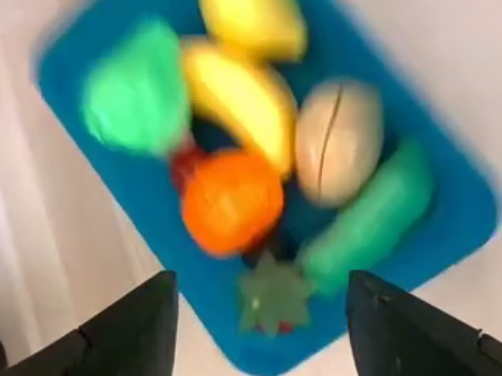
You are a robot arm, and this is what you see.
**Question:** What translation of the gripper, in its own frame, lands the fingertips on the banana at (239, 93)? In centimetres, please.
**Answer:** 0.3 centimetres left, 3.1 centimetres up and 13.0 centimetres forward to reach the banana at (239, 93).

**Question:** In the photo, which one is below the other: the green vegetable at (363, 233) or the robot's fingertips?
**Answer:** The robot's fingertips appear below the green vegetable at (363, 233) in the photo.

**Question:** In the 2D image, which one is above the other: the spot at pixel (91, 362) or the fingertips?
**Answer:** The fingertips appear above the spot at pixel (91, 362) in the 2D image.

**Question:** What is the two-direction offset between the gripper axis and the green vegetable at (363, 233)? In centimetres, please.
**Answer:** To line the gripper up with the green vegetable at (363, 233) in its own frame, it should move 4.9 centimetres right and 2.3 centimetres down.

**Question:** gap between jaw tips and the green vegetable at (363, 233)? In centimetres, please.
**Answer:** That's about 10.6 centimetres.

